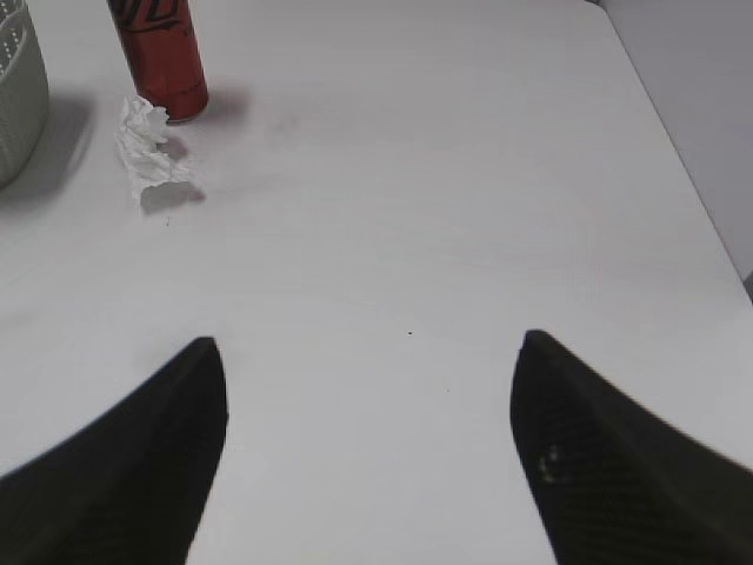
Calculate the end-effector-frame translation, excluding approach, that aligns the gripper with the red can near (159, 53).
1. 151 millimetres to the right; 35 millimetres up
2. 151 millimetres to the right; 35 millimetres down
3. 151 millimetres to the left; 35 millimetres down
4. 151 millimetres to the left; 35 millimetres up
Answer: 4.
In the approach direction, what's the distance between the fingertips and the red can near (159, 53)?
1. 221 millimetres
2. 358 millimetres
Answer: 2.
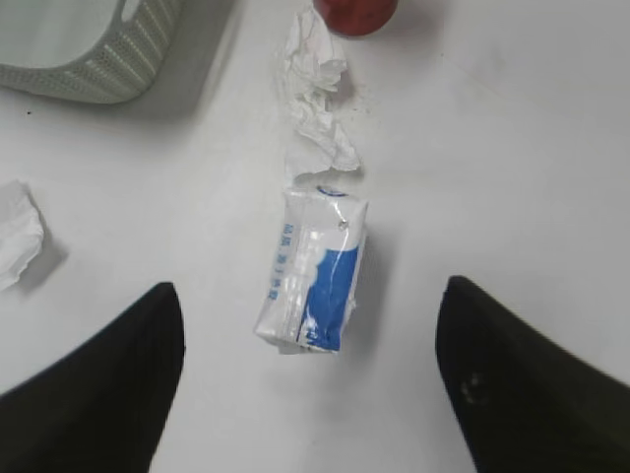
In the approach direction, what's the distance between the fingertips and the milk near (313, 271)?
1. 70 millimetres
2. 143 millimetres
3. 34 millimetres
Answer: 1.
